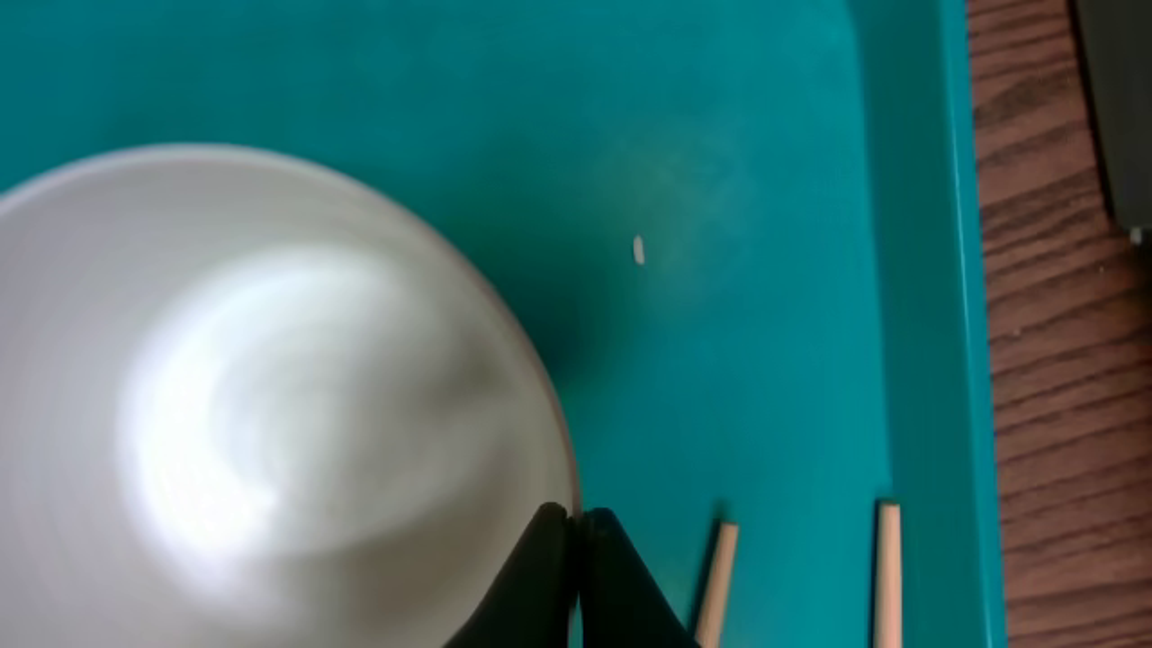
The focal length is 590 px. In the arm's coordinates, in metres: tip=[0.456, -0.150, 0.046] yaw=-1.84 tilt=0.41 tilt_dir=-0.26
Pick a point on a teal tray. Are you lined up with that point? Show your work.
Teal tray: at (733, 128)
Going straight down, the gripper lands at: (573, 491)
Offset right in the picture: about 0.036 m
Offset up in the picture: about 0.079 m
Picture right, in the arm's axes = (cos(yaw), sin(yaw)) = (cos(-1.84), sin(-1.84)) = (-0.266, -0.964)
Picture up, in the arm's axes = (-sin(yaw), cos(yaw)) = (0.964, -0.266)
Move = offset right * picture right + offset up * picture up = 0.036 * (-0.266, -0.964) + 0.079 * (0.964, -0.266) = (0.067, -0.056) m
Goal = tip + move = (0.456, -0.150) + (0.067, -0.056) = (0.523, -0.206) m
Length of the move = sqrt(0.067^2 + (-0.056)^2) = 0.087 m
Lined up (within 0.02 m)? 0.087 >= 0.02, so no
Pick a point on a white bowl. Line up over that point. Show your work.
White bowl: at (285, 456)
Going straight down, the gripper lands at: (573, 491)
Offset right in the picture: about -0.063 m
Offset up in the picture: about 0.003 m
Picture right, in the arm's axes = (cos(yaw), sin(yaw)) = (cos(-1.84), sin(-1.84)) = (-0.266, -0.964)
Picture up, in the arm's axes = (-sin(yaw), cos(yaw)) = (0.964, -0.266)
Move = offset right * picture right + offset up * picture up = -0.063 * (-0.266, -0.964) + 0.003 * (0.964, -0.266) = (0.020, 0.060) m
Goal = tip + move = (0.456, -0.150) + (0.020, 0.060) = (0.476, -0.090) m
Length of the move = sqrt(0.020^2 + 0.060^2) = 0.063 m
Lined up already (within 0.02 m)? 0.063 >= 0.02, so no
